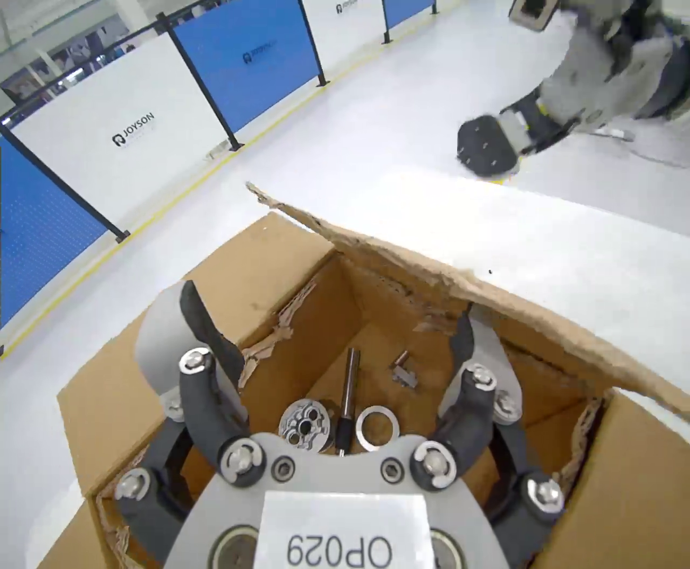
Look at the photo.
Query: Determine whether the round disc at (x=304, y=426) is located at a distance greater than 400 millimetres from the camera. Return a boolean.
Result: false
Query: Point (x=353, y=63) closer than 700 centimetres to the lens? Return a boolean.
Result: true
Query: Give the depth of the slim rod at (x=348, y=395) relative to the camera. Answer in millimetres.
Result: 320 millimetres
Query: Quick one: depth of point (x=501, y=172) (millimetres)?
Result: 207 millimetres
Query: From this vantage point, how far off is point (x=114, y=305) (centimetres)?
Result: 167.2 centimetres
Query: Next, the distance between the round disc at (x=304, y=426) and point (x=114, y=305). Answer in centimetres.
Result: 200.8 centimetres
